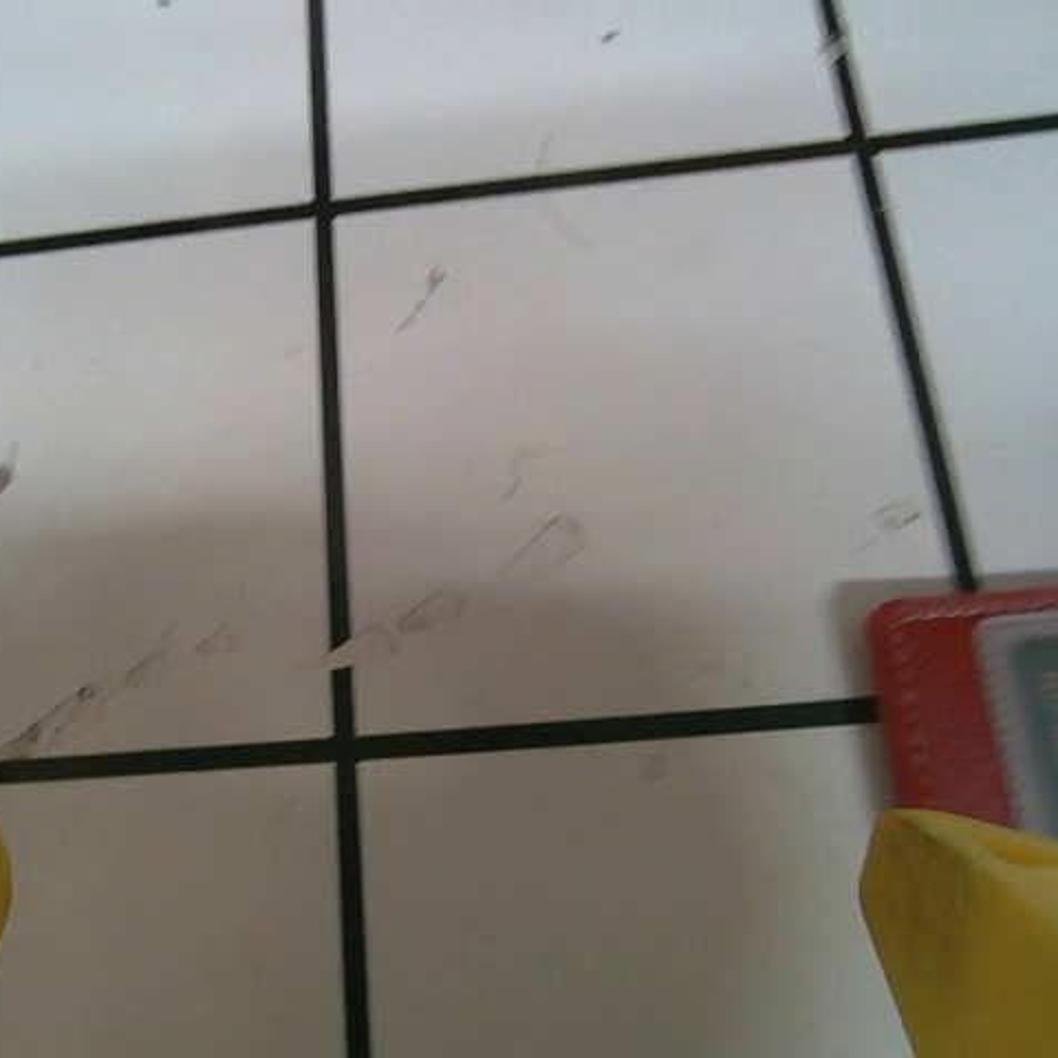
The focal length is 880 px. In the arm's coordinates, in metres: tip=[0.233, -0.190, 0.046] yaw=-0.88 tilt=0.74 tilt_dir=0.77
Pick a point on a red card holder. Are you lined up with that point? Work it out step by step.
Red card holder: pixel (937, 726)
Spot straight below the gripper: (451, 831)
Gap right in the image ≈ 0.070 m
Gap up in the image ≈ 0.014 m
Image right, in the arm's axes = (cos(yaw), sin(yaw)) = (cos(-0.88), sin(-0.88)) = (0.637, -0.771)
Image up, in the arm's axes = (-sin(yaw), cos(yaw)) = (0.771, 0.637)
Move = gap right · image right + gap up · image up = 0.070 · (0.637, -0.771) + 0.014 · (0.771, 0.637) = (0.055, -0.045) m
Goal = tip + move = (0.233, -0.190) + (0.055, -0.045) = (0.288, -0.235) m
Length of the move = √(0.055² + (-0.045)²) = 0.071 m
Lined up (within 0.02 m)? 0.071 ≥ 0.02, so no
